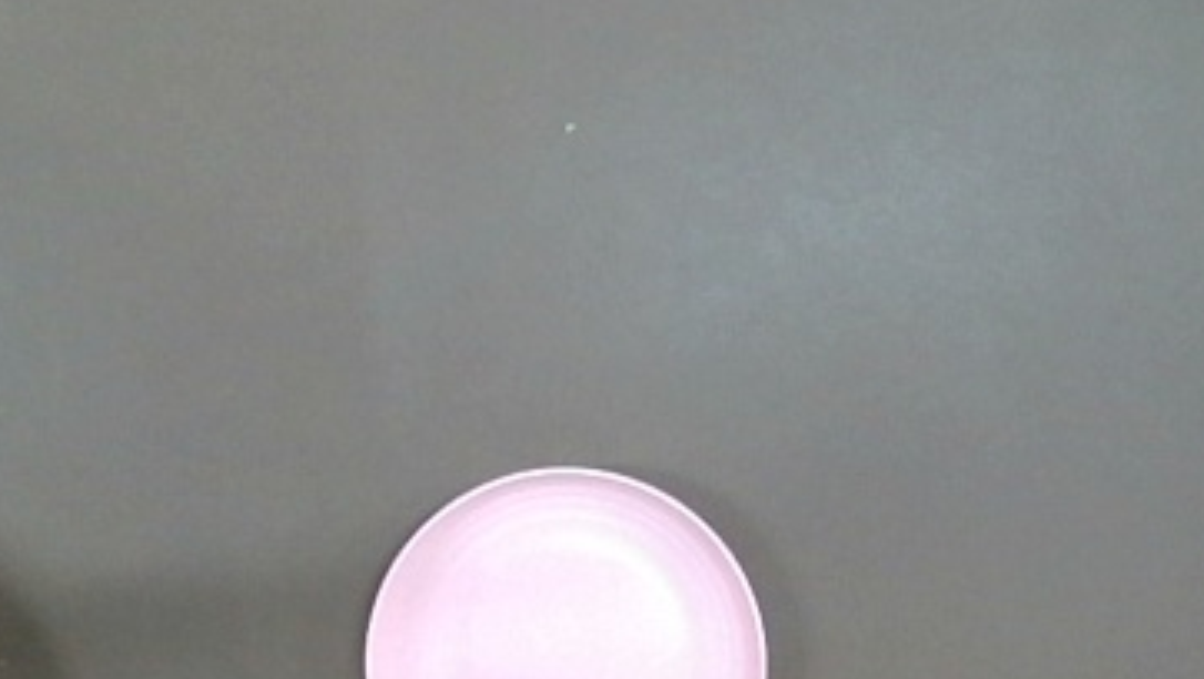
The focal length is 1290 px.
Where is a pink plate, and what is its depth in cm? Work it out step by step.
Position in the image: (567, 664)
Endpoints: (364, 664), (766, 664)
Span in the image = 766 - 364 = 402 px
Physical span ~ 20.0 cm
Distance = focal length * physical span / span in the image = 1290 * 20.0 / 402 = 64.2 cm
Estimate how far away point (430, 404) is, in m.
0.650
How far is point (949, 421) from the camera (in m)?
0.649
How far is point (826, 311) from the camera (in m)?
0.644
